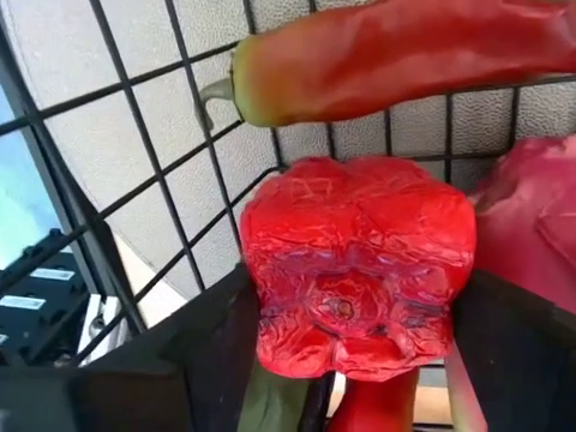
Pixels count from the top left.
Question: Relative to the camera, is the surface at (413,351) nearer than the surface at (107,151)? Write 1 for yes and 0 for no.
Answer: 1

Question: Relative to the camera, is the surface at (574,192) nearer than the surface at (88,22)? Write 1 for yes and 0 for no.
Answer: 1

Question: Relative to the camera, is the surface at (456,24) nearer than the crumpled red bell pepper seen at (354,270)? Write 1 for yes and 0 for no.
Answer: 0

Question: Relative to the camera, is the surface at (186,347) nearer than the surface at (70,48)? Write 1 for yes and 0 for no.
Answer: 1

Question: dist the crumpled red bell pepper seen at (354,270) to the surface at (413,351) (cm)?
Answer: 2.5 cm.

